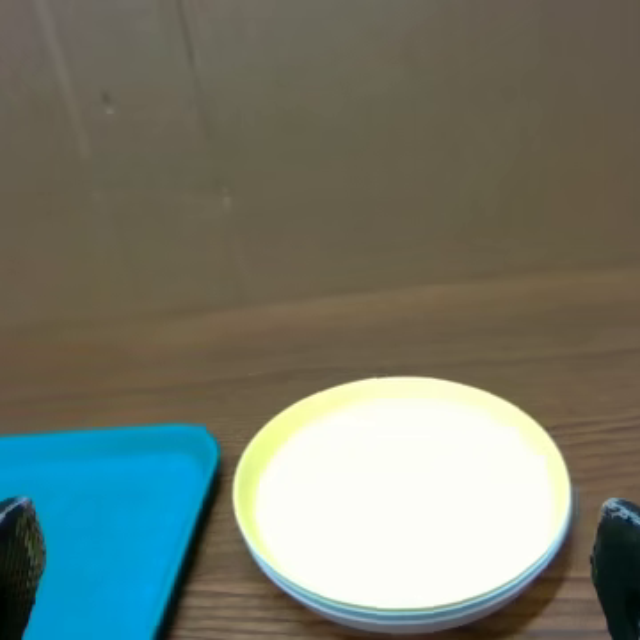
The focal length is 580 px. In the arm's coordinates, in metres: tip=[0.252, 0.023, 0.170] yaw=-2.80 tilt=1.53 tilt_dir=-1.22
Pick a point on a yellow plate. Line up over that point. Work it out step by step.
Yellow plate: at (400, 480)
Where the gripper would land: below the image
Offset right in the image ≈ 0.023 m
Offset up in the image ≈ 0.195 m
Image right, in the arm's axes = (cos(yaw), sin(yaw)) = (cos(-2.80), sin(-2.80)) = (-0.942, -0.335)
Image up, in the arm's axes = (-sin(yaw), cos(yaw)) = (0.335, -0.942)
Move = offset right × image right + offset up × image up = 0.023 × (-0.942, -0.335) + 0.195 × (0.335, -0.942) = (0.044, -0.191) m
New position = tip + move = (0.252, 0.023) + (0.044, -0.191) = (0.296, -0.168) m
Distance to move = √(0.044² + (-0.191)²) = 0.196 m
Already lined up (within 0.02 m)? 0.196 ≥ 0.02, so no
